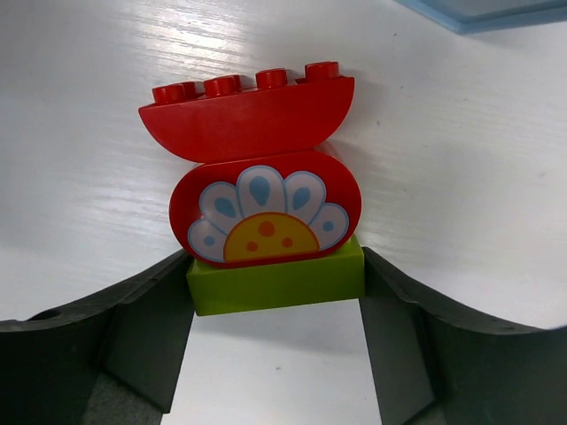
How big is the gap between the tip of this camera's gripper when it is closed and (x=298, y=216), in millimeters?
40

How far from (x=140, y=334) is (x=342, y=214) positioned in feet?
0.23

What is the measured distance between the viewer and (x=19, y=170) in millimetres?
136

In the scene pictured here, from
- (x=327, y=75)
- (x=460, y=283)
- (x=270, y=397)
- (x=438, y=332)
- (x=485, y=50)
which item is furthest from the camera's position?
(x=270, y=397)

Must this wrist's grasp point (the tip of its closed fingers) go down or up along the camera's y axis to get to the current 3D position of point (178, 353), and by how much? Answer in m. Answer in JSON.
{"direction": "down", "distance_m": 0.032}

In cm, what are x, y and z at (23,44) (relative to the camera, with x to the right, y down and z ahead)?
(-9.3, -5.8, 12.0)

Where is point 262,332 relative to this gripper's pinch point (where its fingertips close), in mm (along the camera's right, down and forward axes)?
(-8, 41, 22)

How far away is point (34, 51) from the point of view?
12.1 cm

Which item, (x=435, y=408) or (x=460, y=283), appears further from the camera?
(x=460, y=283)

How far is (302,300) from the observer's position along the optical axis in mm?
127

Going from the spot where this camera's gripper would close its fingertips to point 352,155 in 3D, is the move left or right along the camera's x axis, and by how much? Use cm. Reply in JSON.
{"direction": "right", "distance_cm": 3.0}

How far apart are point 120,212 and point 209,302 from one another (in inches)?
2.22

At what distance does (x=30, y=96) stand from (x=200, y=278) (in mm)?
92

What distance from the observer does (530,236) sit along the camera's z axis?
0.513ft

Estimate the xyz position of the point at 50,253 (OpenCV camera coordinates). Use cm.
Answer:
(-10.6, 1.9, 15.1)

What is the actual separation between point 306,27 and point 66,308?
0.11m

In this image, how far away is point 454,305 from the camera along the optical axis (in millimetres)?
85

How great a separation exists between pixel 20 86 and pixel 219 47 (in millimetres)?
74

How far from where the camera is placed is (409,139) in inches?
5.42

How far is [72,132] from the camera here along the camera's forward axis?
132 millimetres

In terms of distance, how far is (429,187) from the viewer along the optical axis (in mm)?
146

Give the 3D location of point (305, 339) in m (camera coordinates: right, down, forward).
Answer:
(0.007, 0.065, 0.174)

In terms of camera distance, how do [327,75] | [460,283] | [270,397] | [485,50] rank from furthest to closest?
[270,397]
[460,283]
[485,50]
[327,75]

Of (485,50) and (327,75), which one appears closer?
(327,75)

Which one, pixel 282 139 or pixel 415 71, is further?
pixel 415 71

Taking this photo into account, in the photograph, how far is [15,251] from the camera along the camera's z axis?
5.90 inches
